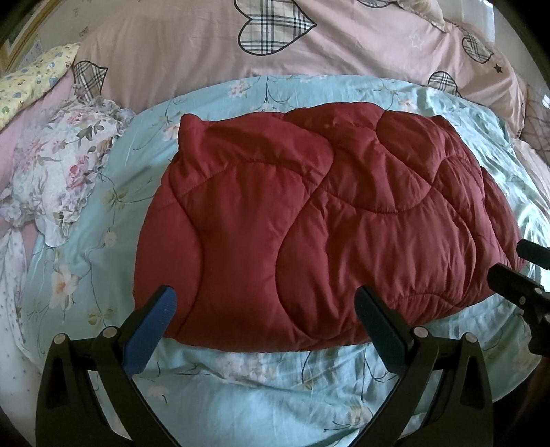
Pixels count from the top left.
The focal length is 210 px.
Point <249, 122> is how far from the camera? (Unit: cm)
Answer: Along the camera's viewing axis, point <249, 122> is 24.2 cm out.
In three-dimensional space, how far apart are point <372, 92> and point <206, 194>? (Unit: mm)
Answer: The actual distance between point <372, 92> and point <206, 194> is close to 496 mm.
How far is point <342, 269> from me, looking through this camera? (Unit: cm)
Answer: Relative to the camera, point <342, 269> sits at a depth of 14.9 cm.
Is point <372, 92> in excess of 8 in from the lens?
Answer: Yes.
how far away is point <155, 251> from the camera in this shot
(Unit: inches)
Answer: In this image, the depth of point <155, 251> is roughly 7.1 in.
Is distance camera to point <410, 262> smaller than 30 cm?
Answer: Yes.
